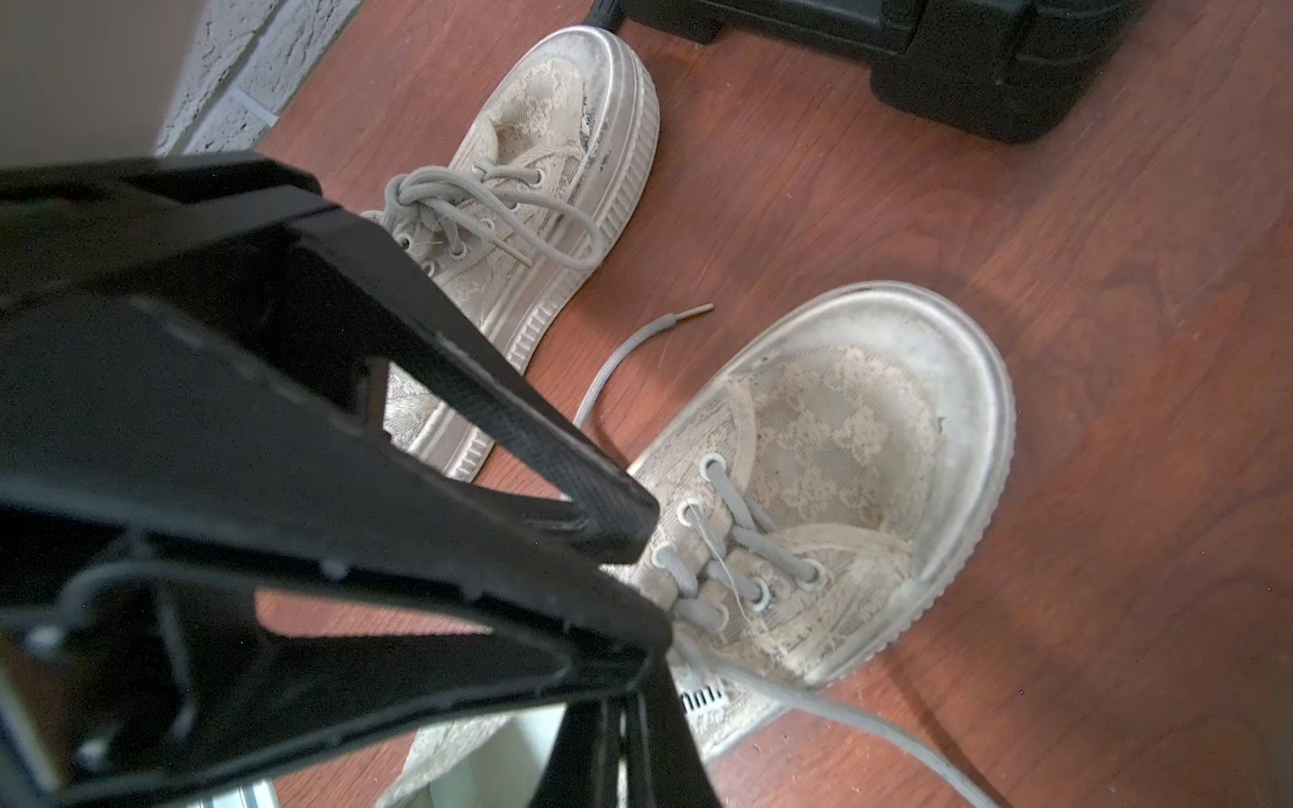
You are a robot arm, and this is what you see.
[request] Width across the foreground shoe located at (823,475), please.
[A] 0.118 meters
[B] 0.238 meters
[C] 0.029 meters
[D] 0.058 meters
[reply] [A] 0.118 meters
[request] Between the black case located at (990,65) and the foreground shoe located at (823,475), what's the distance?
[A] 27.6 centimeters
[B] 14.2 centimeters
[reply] [B] 14.2 centimeters
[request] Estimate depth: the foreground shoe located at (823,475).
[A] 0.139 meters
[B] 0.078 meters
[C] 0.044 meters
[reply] [A] 0.139 meters
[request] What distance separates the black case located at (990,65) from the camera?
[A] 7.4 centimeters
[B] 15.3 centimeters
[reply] [B] 15.3 centimeters
